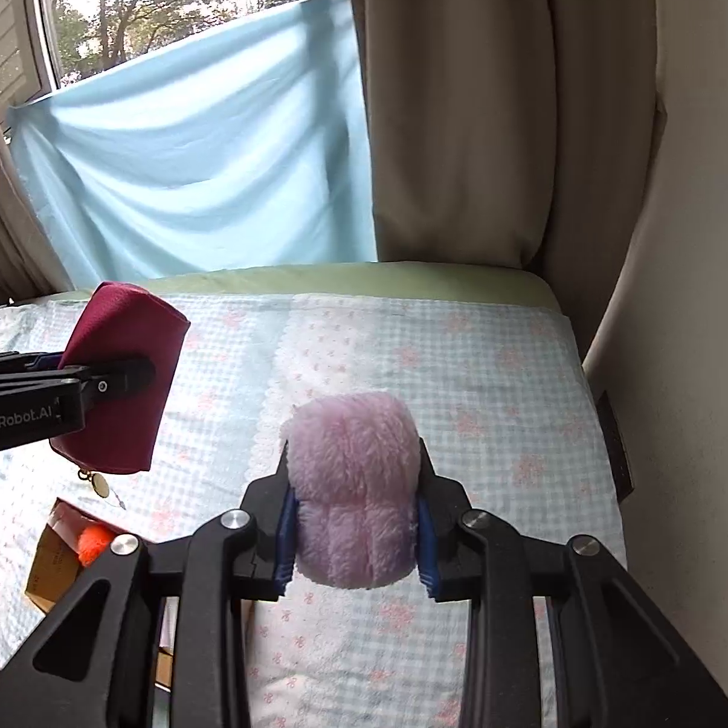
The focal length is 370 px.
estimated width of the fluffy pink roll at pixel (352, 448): 1.3 inches.
